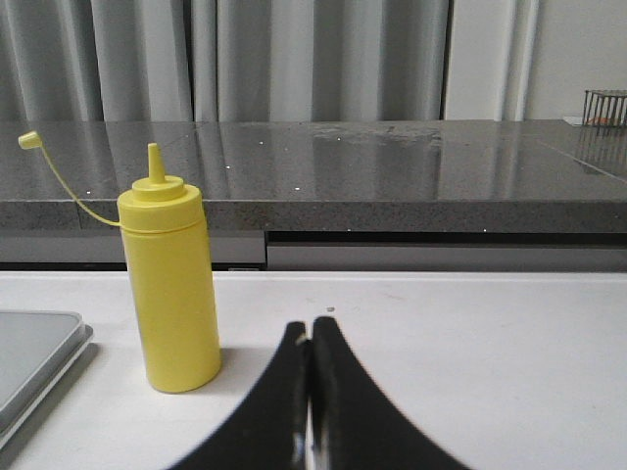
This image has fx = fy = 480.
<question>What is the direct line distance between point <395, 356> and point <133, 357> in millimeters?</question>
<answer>about 241mm</answer>
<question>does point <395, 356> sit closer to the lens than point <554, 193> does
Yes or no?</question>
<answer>yes</answer>
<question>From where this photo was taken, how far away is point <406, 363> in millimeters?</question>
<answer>about 435mm</answer>
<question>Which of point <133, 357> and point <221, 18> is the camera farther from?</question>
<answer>point <221, 18></answer>
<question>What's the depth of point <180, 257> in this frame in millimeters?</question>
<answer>about 358mm</answer>
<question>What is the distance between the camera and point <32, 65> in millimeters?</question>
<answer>about 1151mm</answer>
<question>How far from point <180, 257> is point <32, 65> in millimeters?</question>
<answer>about 1050mm</answer>
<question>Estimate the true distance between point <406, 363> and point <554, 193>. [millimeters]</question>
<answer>about 303mm</answer>
